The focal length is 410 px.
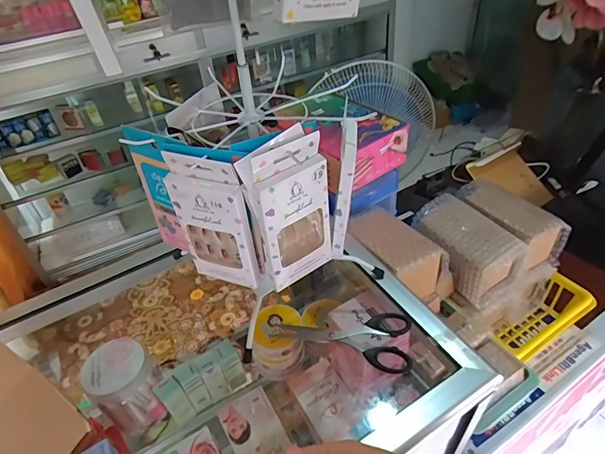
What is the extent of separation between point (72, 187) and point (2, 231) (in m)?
0.314

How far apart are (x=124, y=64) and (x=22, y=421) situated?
144.4 cm

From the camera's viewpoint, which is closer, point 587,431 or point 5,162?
point 587,431

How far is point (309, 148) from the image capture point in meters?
0.340

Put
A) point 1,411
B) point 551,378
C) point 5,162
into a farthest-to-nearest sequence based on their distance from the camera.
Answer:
point 5,162 > point 551,378 > point 1,411

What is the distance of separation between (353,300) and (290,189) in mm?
258

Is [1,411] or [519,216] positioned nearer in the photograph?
[1,411]

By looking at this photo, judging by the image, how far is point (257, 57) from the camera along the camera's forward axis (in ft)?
6.086

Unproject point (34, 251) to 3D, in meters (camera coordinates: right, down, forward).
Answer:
(-1.201, 0.110, 1.831)

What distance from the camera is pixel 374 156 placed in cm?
59.9

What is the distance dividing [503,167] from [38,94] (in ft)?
5.223

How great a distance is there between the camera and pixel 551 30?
2.902ft

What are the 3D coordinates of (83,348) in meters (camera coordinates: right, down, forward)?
(-0.868, 0.481, 1.619)

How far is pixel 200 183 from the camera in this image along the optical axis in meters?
0.336

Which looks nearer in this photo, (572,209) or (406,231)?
(406,231)

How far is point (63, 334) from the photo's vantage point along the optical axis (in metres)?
1.677

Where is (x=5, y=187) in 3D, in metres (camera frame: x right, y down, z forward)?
(-1.254, -0.168, 1.727)

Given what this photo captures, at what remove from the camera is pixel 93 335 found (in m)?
1.669

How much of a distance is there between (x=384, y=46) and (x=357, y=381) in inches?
73.17

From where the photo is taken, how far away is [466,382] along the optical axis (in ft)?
1.380

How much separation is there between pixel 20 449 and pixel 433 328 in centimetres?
39.6

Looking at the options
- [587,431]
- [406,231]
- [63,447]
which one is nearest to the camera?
[63,447]

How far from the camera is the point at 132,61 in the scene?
4.921 ft
